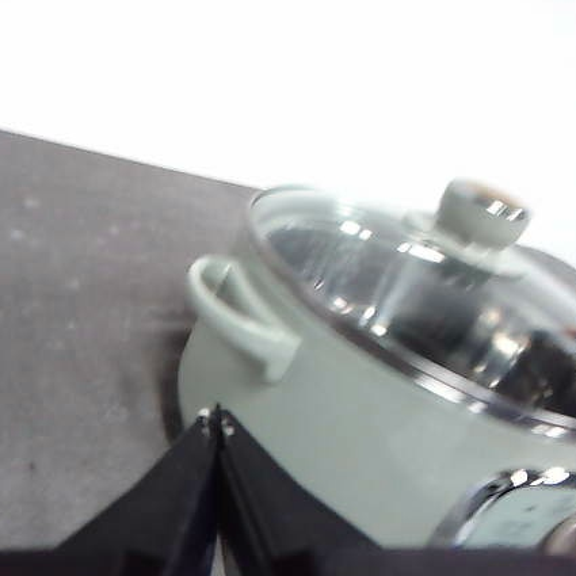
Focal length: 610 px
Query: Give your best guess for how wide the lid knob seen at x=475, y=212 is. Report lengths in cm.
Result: About 4 centimetres
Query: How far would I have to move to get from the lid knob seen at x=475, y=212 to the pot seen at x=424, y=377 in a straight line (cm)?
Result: About 11 centimetres
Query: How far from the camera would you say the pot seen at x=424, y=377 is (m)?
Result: About 0.25 metres
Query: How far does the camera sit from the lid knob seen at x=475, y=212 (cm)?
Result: About 32 centimetres
